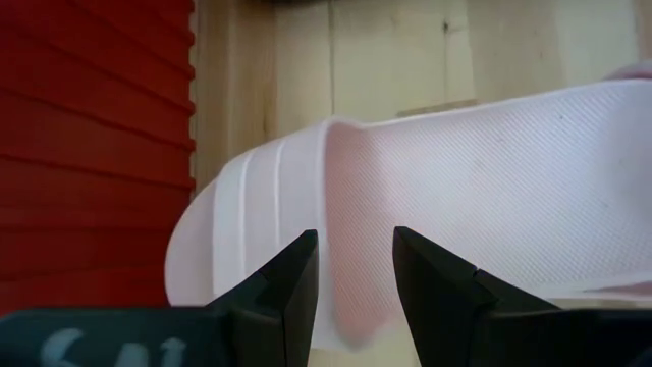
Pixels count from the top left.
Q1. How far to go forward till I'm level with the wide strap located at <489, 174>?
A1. 4.0 centimeters.

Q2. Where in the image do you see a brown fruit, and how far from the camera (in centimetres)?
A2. No brown fruit in view.

